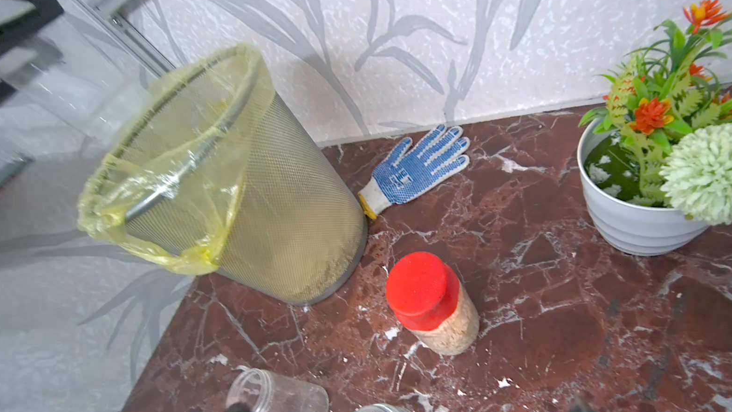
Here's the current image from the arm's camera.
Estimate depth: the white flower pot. about 11 in
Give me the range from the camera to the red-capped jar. about 11 in
